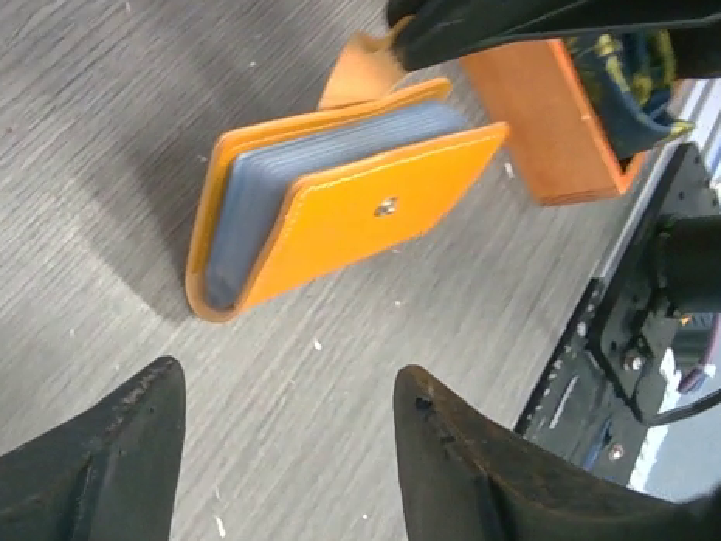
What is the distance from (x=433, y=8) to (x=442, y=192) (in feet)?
0.282

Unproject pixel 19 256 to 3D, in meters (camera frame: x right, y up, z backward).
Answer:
(-0.103, 0.004, -0.193)

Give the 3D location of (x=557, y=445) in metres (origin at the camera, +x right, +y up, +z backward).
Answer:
(0.110, -0.099, -0.386)

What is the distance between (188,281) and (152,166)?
0.042m

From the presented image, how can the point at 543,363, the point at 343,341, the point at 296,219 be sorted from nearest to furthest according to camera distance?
the point at 296,219 < the point at 343,341 < the point at 543,363

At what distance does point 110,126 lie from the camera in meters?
0.215

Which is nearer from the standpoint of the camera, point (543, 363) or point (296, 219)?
point (296, 219)

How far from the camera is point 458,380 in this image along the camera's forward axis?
0.329m

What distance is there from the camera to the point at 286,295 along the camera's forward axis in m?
0.261

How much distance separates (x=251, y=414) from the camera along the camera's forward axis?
24.6 centimetres

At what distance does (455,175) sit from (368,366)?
0.317ft

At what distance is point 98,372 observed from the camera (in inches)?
8.16

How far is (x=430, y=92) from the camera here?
0.234 meters

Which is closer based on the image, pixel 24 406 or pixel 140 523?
pixel 140 523

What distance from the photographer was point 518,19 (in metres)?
0.169

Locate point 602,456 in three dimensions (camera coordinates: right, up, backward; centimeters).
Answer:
(14.3, -11.1, -40.8)

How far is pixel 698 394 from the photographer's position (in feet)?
1.675

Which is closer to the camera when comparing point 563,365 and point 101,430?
point 101,430

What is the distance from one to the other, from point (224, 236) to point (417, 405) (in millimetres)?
106

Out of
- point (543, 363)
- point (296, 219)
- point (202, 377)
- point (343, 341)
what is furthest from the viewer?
point (543, 363)

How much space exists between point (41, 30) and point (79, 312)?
3.49 inches

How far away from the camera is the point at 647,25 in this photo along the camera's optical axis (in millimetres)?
173

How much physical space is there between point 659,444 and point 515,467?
1.400 feet
